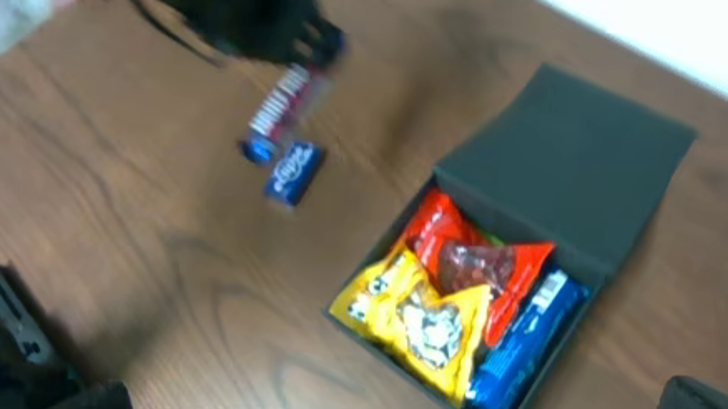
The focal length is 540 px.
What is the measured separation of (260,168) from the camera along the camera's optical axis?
69.4 cm

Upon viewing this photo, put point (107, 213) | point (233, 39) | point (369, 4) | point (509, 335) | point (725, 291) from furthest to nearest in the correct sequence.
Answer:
point (369, 4) → point (107, 213) → point (725, 291) → point (509, 335) → point (233, 39)

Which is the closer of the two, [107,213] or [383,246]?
[383,246]

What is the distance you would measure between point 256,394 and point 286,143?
308mm

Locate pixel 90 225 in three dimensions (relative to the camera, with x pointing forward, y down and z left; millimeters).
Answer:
(703, 27, 349)

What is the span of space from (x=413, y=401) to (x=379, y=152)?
0.298 metres

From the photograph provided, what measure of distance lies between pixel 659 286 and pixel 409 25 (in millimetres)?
465

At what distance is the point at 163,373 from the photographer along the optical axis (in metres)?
0.594

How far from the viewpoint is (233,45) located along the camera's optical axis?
16.51 inches

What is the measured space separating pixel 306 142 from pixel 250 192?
0.309ft

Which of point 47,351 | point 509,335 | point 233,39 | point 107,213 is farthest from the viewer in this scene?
point 107,213

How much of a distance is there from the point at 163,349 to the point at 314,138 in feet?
1.014

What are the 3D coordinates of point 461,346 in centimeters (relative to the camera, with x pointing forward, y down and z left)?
(48.0, 12.8, -8.8)

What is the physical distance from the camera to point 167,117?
0.763m

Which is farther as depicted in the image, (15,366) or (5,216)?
(5,216)

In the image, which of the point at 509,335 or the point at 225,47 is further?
the point at 509,335

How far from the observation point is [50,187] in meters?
0.744

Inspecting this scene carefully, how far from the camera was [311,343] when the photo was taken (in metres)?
0.578

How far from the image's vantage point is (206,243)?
0.659 metres

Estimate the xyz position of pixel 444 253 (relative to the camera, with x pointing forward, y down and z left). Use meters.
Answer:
(0.525, 0.048, -0.079)

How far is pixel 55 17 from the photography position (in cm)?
90.7

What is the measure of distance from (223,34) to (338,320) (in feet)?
0.888

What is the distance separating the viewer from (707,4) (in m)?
0.569
